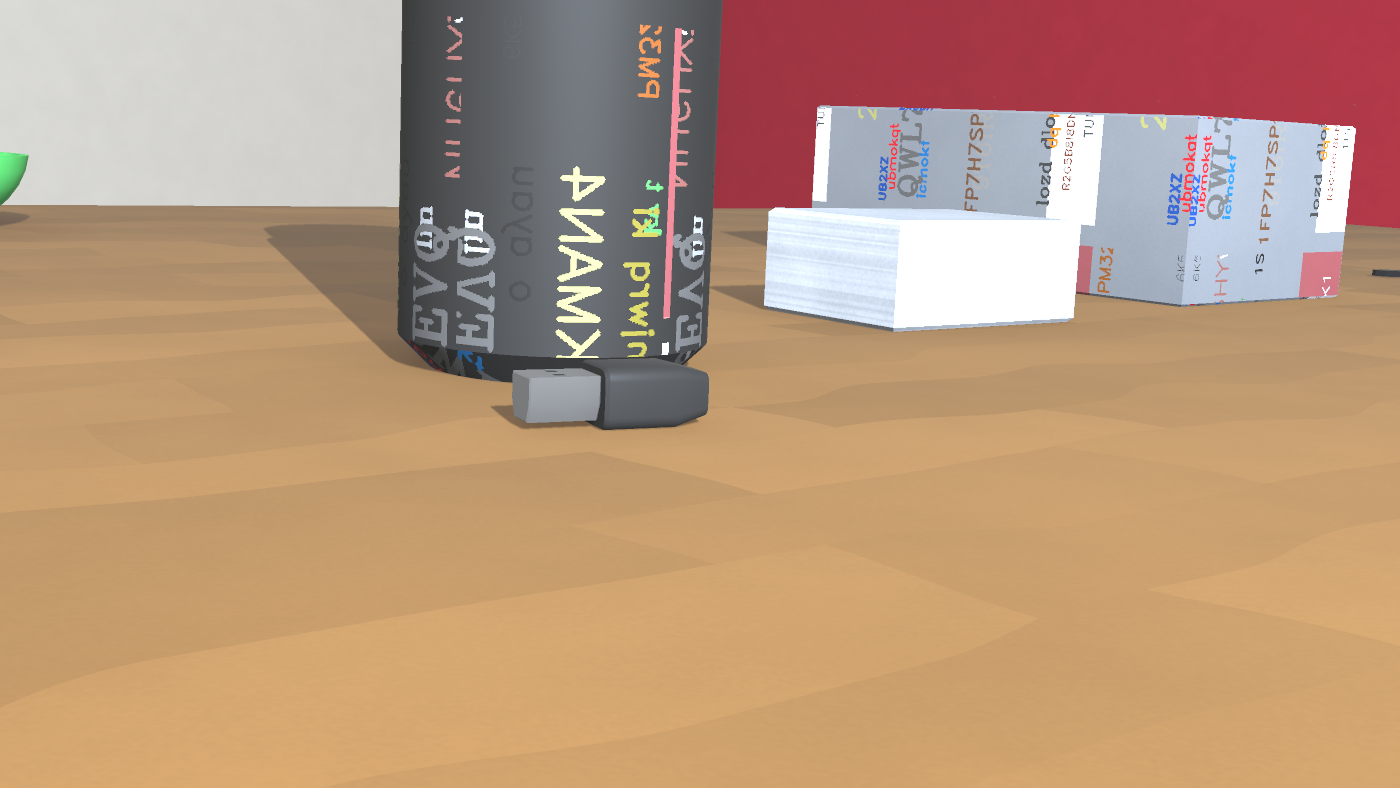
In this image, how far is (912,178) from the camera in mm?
581

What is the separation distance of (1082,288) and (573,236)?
282mm

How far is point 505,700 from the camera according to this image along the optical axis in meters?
0.135

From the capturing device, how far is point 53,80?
299.6 centimetres

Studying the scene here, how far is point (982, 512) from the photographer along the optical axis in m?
0.212

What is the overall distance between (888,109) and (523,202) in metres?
0.323

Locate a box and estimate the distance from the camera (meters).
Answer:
(1123, 188), 0.514 meters

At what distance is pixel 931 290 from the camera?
409mm

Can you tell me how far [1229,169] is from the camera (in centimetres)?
50.7

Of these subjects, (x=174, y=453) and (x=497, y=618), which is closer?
(x=497, y=618)

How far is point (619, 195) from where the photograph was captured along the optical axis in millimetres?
290

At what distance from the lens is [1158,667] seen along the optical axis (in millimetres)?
152

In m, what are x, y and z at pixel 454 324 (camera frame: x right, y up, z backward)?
(-0.045, 0.013, -0.295)

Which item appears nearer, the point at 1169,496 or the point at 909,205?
the point at 1169,496

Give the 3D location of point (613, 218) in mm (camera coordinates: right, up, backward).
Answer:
(-15, 31, -290)

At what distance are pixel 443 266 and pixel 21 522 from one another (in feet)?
0.395

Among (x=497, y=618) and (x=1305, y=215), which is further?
(x=1305, y=215)

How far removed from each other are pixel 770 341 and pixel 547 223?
0.326 ft
